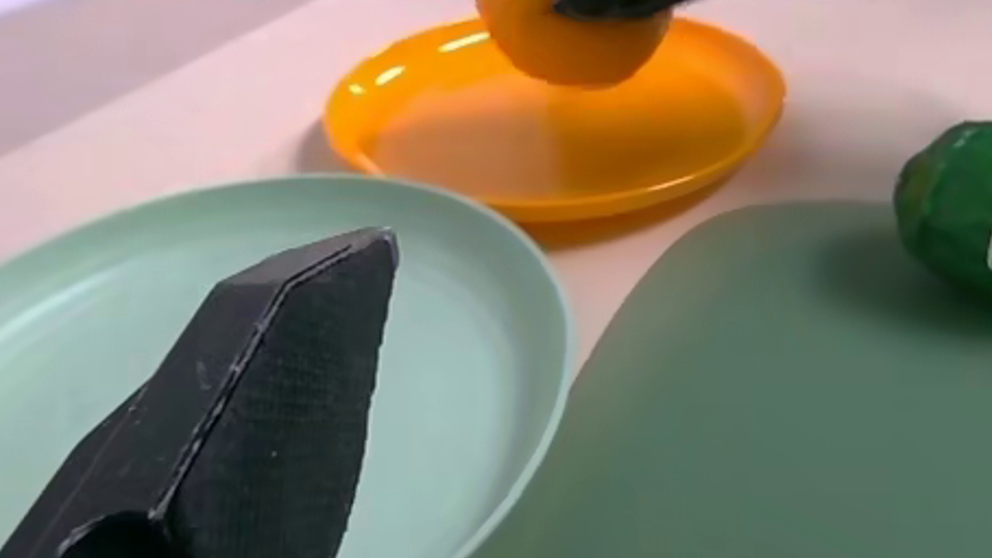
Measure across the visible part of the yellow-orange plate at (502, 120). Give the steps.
True size ~ 17.9 cm
Edge pixels: (325, 120), (775, 120)
Apparent size = 775 - 325 = 450 px
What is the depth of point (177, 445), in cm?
6.0
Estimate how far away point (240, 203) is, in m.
0.292
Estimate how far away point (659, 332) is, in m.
0.255
